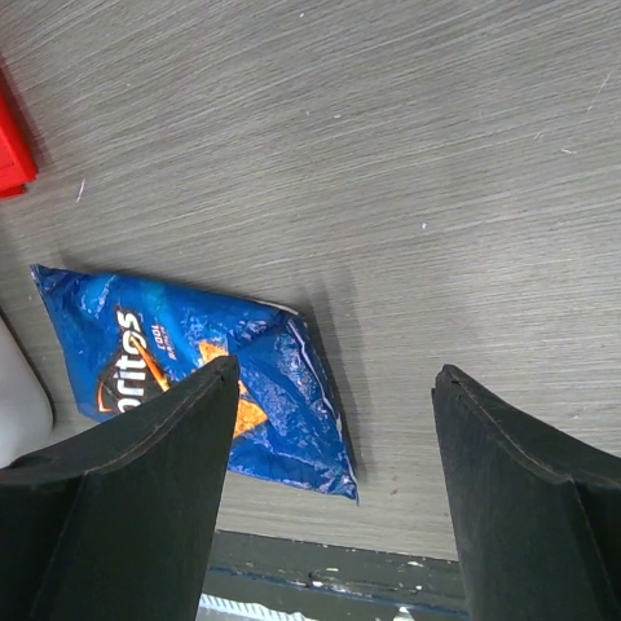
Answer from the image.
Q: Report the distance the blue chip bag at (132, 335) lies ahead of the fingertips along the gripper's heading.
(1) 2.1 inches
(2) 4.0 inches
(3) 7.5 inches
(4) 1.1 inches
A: (3) 7.5 inches
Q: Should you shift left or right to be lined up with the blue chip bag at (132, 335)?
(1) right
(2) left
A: (2) left
